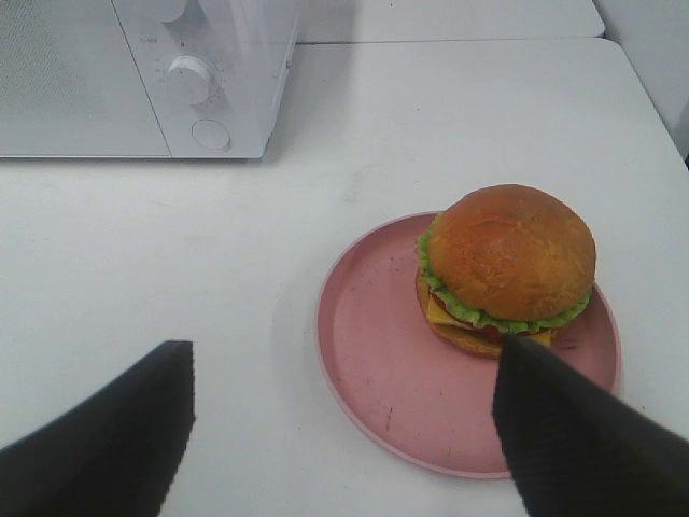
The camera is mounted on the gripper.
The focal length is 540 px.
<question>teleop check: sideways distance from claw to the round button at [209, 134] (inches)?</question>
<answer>4.7 left</answer>
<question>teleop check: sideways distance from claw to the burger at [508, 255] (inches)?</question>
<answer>4.1 right</answer>
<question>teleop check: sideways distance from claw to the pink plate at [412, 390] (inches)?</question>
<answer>2.0 right</answer>
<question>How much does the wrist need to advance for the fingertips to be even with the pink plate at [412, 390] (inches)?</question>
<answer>8.2</answer>
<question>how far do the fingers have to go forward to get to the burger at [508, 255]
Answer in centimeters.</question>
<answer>20.0</answer>
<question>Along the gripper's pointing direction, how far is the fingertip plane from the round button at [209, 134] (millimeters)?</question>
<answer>413</answer>
